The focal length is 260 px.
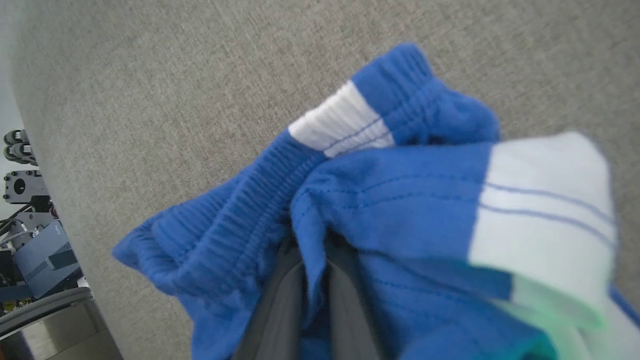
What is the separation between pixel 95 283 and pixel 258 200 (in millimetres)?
139

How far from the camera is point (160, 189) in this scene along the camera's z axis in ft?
0.39

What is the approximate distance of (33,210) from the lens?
0.39 meters

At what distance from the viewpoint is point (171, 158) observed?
118 millimetres

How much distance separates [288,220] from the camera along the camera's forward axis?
89 mm

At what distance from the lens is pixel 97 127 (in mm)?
129

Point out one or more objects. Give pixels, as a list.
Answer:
- wider white panel (543,203)
- garment (390,203)

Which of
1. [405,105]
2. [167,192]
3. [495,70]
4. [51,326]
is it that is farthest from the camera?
[51,326]

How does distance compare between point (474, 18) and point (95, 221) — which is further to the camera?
point (95, 221)

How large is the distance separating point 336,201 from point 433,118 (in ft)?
0.12

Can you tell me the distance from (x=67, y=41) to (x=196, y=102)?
9.6cm

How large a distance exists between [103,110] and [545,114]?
0.20 metres

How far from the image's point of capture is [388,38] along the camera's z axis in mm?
100

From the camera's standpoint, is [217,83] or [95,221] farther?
[95,221]

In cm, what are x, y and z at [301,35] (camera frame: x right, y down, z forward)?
(-0.8, -5.9, 10.5)

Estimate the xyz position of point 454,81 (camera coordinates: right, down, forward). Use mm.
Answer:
(50, -37, 97)

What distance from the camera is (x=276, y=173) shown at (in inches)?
3.37

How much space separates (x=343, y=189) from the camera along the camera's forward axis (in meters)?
0.08
